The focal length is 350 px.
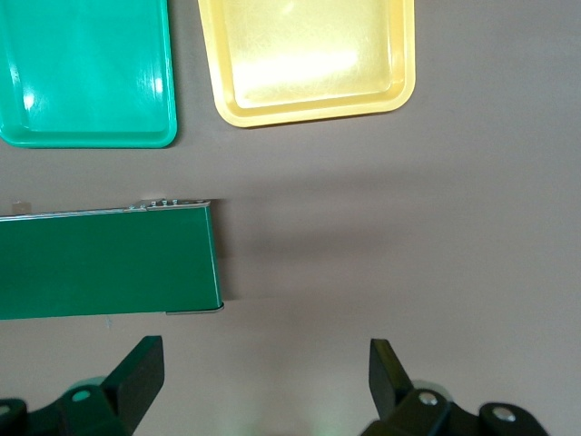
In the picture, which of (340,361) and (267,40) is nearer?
(267,40)

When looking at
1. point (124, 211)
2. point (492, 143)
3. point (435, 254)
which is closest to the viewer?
point (124, 211)

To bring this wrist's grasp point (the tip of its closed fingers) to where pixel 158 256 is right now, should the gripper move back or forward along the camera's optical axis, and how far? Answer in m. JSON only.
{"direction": "forward", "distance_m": 0.317}

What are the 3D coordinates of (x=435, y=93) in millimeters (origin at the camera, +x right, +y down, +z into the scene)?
(197, -175, 484)

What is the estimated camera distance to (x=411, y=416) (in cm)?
9.6

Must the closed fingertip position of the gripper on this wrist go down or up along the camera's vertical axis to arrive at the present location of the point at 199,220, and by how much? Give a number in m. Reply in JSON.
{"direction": "up", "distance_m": 0.059}

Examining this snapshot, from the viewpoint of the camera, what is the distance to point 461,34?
1.520 ft

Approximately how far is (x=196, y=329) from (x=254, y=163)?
0.296m

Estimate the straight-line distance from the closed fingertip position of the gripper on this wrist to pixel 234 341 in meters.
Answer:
0.463

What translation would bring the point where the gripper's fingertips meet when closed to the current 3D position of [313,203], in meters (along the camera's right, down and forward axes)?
(0.042, -0.083, 0.364)

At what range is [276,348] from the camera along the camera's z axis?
0.596 meters

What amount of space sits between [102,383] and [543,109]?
594 mm

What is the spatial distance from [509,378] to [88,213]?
72.5cm

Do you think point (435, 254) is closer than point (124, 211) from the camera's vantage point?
No

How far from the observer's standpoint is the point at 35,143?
0.489 metres

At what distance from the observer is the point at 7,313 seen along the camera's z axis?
506 mm

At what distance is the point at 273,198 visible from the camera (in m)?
0.527

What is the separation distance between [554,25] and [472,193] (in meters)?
0.236

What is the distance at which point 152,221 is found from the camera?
467 millimetres

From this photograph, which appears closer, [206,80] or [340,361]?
[206,80]

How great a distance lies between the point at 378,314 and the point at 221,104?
1.322 ft

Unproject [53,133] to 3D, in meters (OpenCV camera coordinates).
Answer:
(-0.344, -0.123, 0.500)

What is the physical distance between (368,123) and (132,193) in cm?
36.4

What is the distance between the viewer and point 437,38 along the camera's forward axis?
18.30 inches

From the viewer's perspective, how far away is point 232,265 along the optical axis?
1.827 feet

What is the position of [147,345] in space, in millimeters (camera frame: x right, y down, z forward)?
(-57, 49, 137)

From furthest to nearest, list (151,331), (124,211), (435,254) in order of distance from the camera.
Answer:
(151,331)
(435,254)
(124,211)
